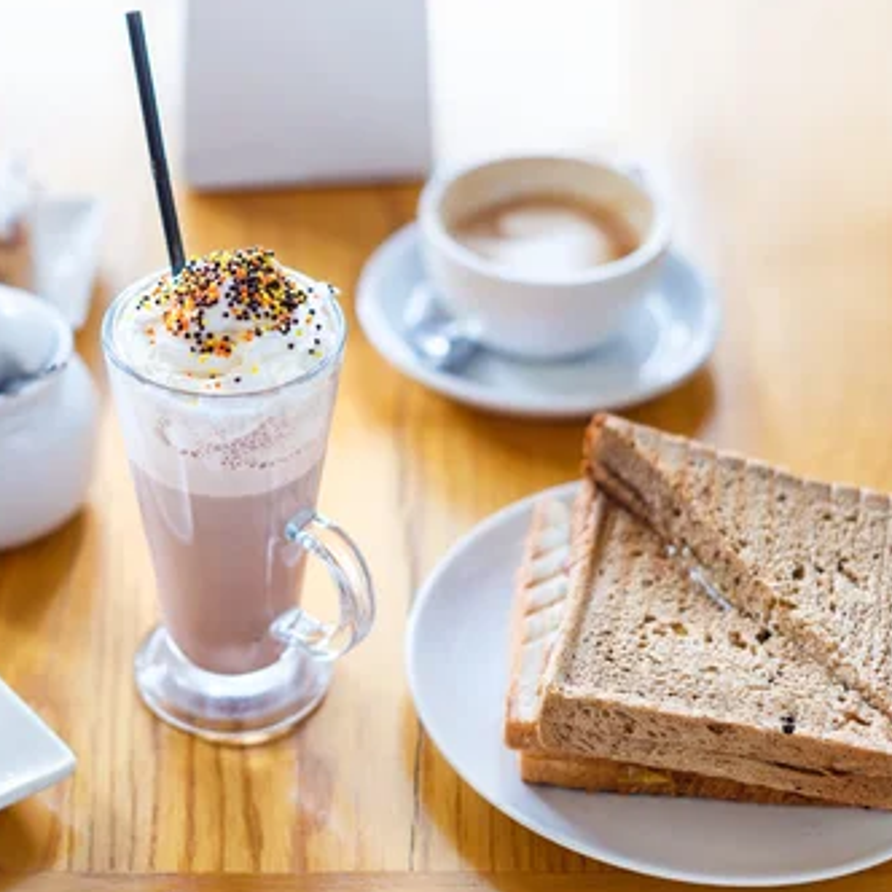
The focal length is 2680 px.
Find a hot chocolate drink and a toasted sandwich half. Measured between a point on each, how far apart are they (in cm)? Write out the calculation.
Hot chocolate drink: at (232, 487), depth ≈ 91.0 cm
Toasted sandwich half: at (699, 678), depth ≈ 92.5 cm
Offset in the image plane ≈ 17.5 cm
Depth offset = 92.5 - 91.0 = 1.5 cm
Total distance = √(offset in the image plane² + depth offset²) = √(17.5² + 1.5²) = 17.6 cm
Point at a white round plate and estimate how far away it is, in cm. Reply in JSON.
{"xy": [675, 823], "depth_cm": 91.7}
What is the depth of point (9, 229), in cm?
115.9
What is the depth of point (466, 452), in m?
1.096
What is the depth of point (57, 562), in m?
1.045
